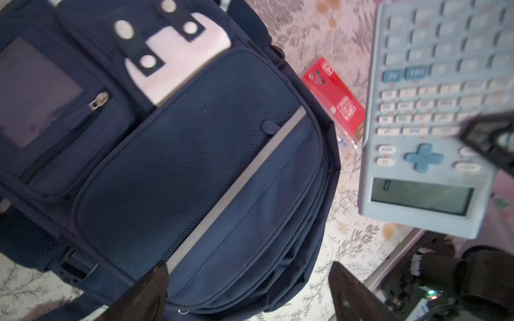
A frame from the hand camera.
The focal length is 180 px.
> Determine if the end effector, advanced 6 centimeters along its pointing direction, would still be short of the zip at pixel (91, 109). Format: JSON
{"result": true}
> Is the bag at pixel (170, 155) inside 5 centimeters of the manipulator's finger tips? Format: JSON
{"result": false}
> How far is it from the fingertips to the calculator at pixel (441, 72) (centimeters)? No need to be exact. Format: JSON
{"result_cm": 16}
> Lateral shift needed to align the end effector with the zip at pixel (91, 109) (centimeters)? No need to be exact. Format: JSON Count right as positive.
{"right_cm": -16}
